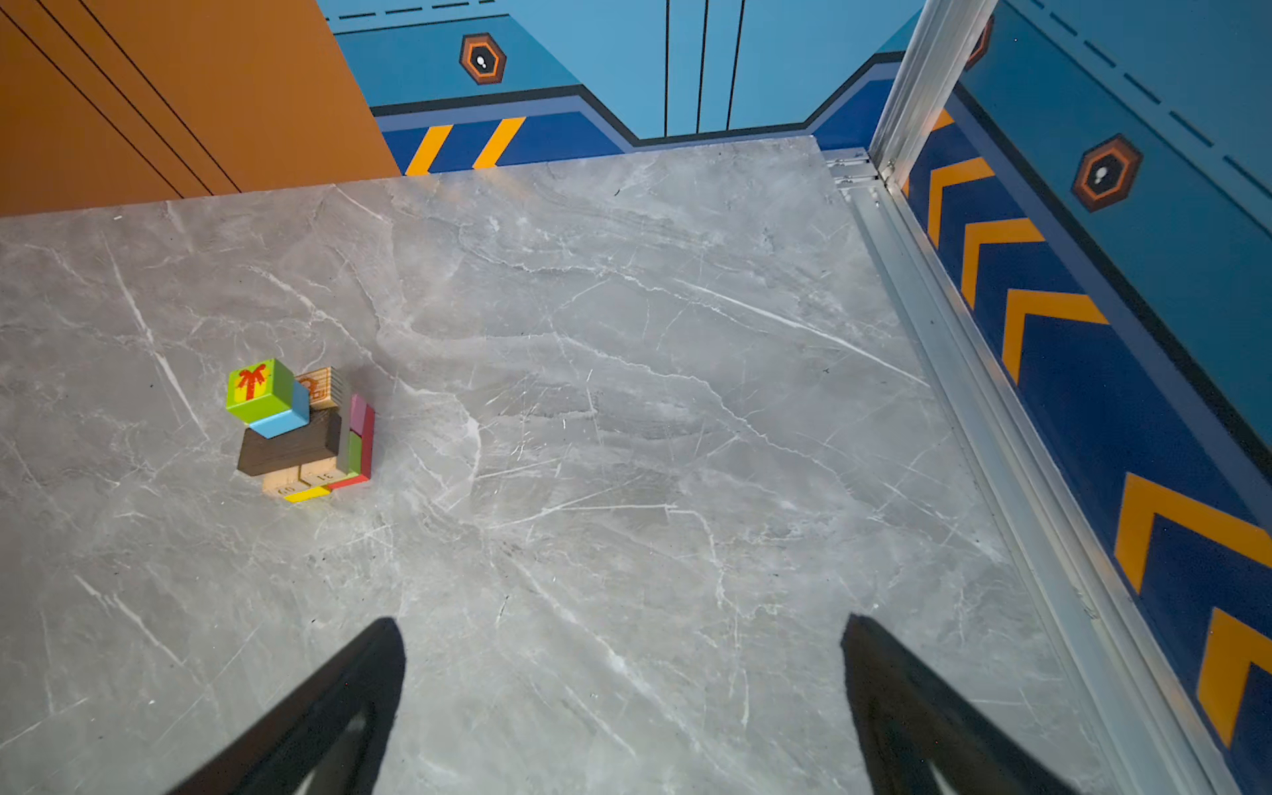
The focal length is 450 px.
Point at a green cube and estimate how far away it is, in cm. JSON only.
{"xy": [258, 395], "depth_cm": 27.8}
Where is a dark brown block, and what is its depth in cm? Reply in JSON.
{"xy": [311, 442], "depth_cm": 30.3}
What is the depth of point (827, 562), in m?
0.30
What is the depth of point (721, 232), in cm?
46.2
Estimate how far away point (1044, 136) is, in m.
0.36
